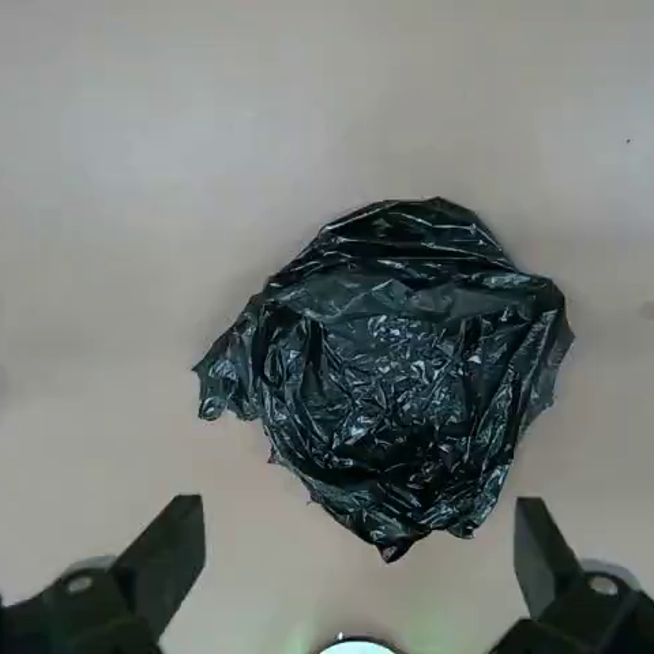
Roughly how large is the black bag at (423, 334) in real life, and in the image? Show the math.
True size ~ 33.1 cm
Opposite edges: (307, 485), (495, 243)
Apparent size = sqrt((495 - 307)**2 + (485 - 243)**2) = 306 px
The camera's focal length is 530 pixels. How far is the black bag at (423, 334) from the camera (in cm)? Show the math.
Depth = focal length * true size / apparent size = 530 * 33.1 / 306 = 57.3 cm
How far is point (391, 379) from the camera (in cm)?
60.5
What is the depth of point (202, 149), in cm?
54.1
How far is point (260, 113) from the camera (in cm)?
53.3
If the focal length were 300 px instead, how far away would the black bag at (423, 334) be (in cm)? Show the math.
Depth = focal length * true size / apparent size = 300 * 33.1 / 306 = 32.5 cm
